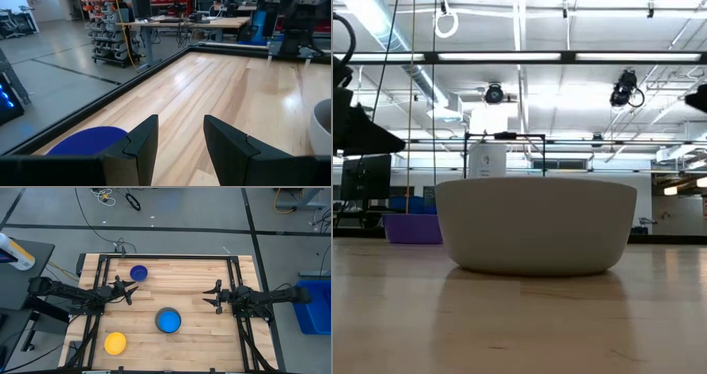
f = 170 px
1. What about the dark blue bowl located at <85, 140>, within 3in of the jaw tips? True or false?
False
